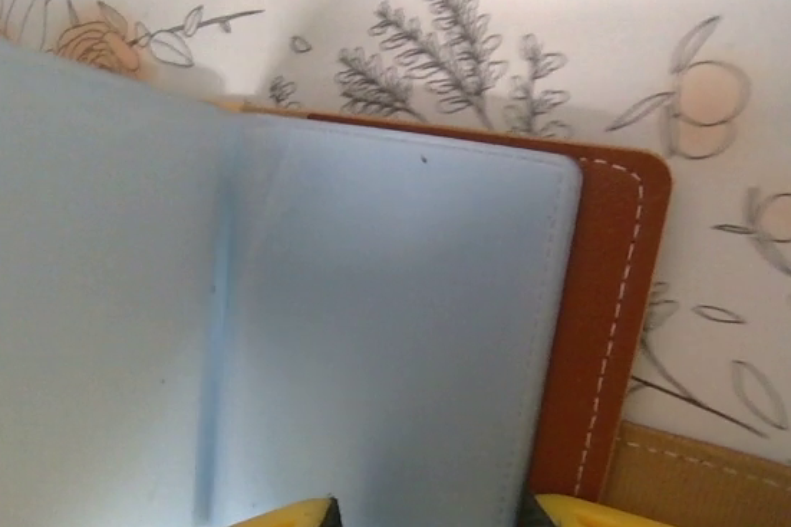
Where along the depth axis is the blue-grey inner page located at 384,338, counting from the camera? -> 9.7 cm
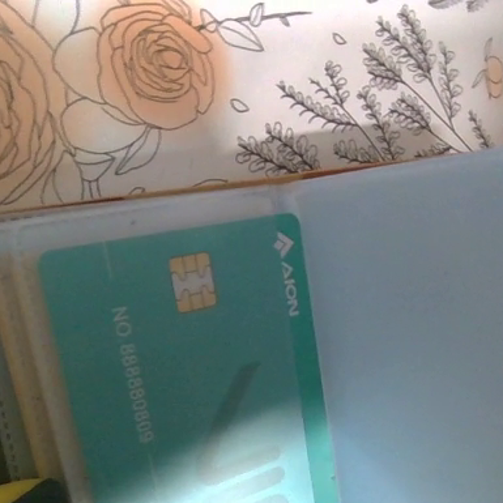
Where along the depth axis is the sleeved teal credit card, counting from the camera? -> 10.3 cm
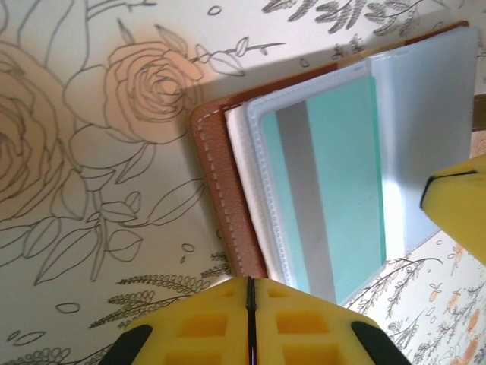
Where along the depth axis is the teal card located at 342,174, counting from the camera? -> 10.9 cm
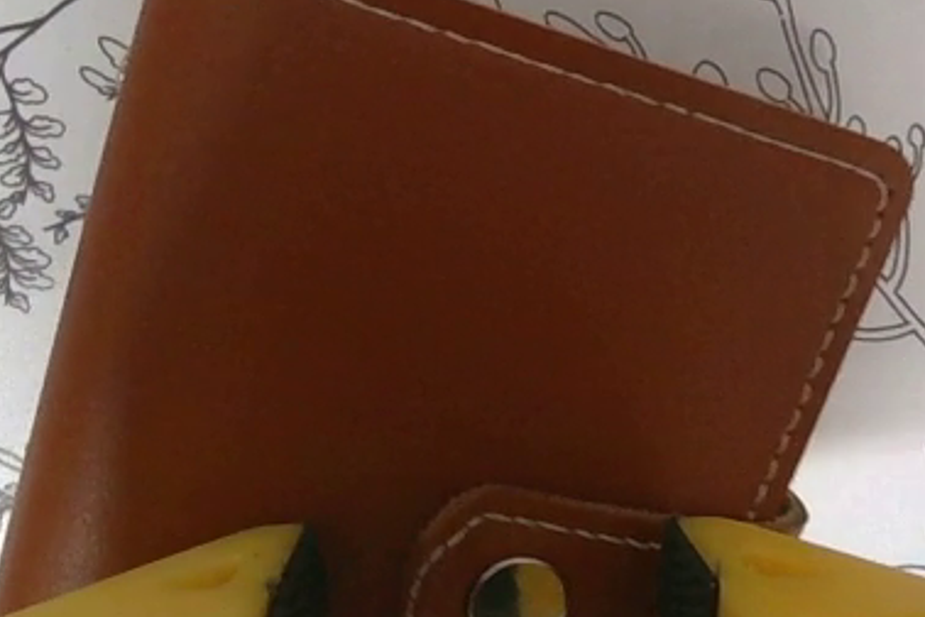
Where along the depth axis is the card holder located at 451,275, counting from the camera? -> 8.3 cm
